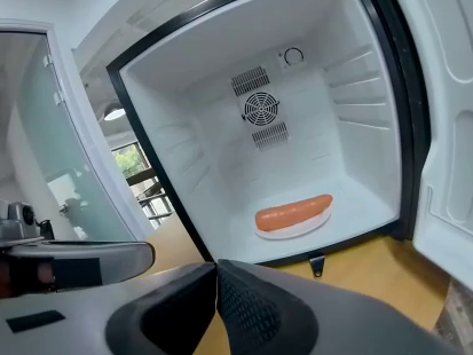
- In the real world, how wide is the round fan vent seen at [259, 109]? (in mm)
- 87 mm
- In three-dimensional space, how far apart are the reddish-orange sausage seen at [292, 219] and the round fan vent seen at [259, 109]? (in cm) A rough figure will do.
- 29 cm
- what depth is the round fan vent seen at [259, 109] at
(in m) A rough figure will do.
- 0.43 m
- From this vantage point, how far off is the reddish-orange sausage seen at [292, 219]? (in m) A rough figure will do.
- 0.37 m
